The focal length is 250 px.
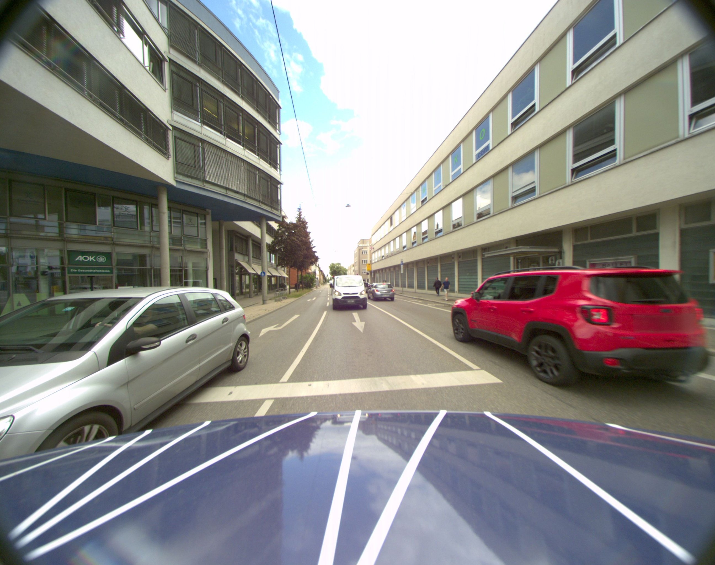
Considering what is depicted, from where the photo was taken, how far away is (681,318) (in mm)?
2369

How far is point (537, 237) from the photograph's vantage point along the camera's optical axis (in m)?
13.0

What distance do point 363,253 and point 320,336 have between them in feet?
234

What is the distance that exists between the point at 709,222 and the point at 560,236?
4.82 m

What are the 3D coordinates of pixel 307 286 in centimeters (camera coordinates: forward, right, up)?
(5238, -1061, -20)

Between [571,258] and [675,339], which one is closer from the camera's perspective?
[675,339]

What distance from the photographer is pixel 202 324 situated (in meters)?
4.29

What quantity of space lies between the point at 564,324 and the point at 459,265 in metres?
18.7

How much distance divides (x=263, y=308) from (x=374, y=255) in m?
40.2

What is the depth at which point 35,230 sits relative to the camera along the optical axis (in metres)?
11.7

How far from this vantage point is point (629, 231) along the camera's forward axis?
9012 millimetres

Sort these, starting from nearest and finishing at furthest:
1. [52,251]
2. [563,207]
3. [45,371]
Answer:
[45,371] → [563,207] → [52,251]

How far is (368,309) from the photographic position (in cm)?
1504

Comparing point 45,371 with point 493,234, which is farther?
point 493,234

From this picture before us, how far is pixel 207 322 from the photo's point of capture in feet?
14.2

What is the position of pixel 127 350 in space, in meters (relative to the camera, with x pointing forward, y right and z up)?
(2.53, -2.34, -0.66)

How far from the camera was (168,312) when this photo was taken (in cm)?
325

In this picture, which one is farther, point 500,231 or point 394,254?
point 394,254

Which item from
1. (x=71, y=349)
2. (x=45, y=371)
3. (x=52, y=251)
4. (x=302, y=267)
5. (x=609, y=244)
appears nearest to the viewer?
(x=45, y=371)

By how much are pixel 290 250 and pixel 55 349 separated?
2796 cm

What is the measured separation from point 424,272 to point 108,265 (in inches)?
1022

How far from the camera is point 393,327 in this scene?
890cm

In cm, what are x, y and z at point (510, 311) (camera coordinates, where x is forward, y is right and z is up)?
(450, 272, -47)
